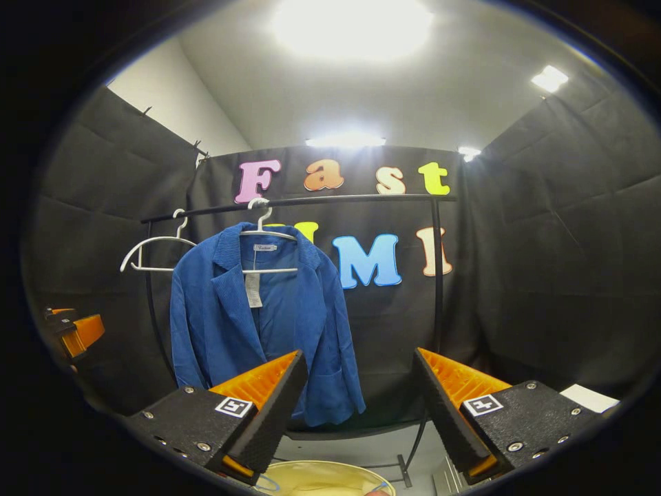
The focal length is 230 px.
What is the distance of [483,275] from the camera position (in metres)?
0.948

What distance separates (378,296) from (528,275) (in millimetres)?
752

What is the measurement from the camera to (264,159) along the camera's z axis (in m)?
1.331

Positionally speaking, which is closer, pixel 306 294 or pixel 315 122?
pixel 306 294

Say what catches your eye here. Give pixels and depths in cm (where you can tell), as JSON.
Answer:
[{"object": "blue corduroy jacket", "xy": [262, 320], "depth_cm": 49.9}, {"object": "black rail", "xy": [303, 202], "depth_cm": 51.6}, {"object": "laundry hamper", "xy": [321, 479]}, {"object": "empty white hanger", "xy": [155, 251]}]

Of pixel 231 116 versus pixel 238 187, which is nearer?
pixel 238 187

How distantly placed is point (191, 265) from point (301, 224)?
2.784ft

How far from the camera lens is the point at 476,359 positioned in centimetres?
91.7

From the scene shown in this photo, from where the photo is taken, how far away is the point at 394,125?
2495 millimetres

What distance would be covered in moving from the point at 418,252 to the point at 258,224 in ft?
2.917

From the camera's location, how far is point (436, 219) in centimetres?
45.3

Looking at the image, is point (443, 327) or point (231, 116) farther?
point (231, 116)

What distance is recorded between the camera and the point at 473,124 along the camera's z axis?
208.7cm

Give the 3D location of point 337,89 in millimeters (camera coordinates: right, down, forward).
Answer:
(-2, -1988, 1844)

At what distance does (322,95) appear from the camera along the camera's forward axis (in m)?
1.953

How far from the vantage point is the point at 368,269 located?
1133 mm

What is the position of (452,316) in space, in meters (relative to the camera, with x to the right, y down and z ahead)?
(0.646, 0.421, 0.998)

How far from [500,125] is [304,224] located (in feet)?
10.334
